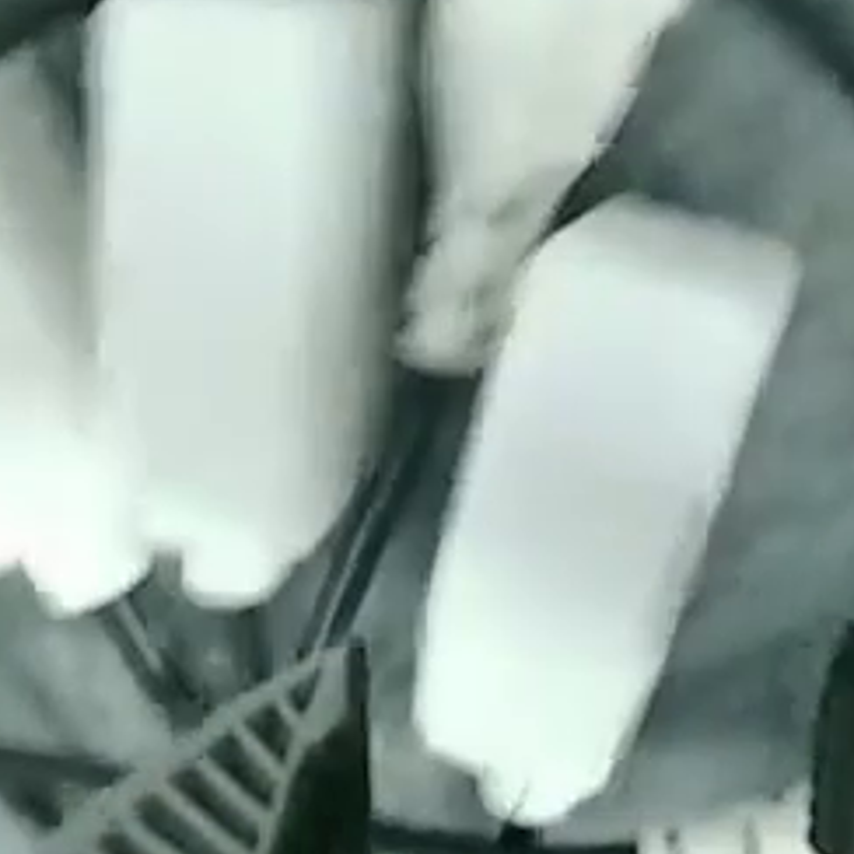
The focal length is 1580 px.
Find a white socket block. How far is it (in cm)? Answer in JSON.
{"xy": [239, 82], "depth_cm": 13.0}
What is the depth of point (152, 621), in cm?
17.8
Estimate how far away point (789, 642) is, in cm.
16.4
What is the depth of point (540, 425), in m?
0.13
